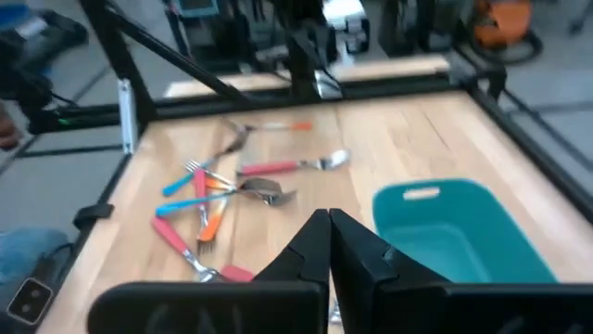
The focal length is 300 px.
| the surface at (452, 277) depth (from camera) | 14.0 in |
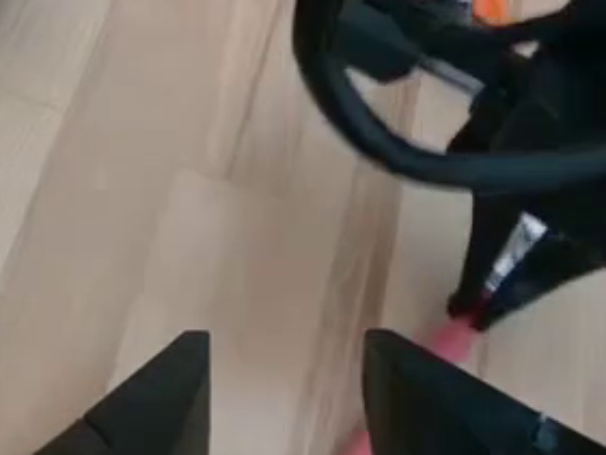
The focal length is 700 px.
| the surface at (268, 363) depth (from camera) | 10.0 in |
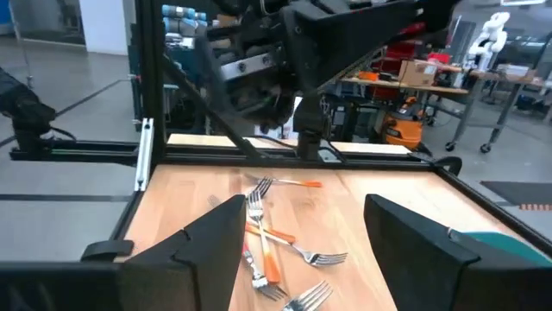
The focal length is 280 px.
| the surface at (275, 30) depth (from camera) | 7.5 in |
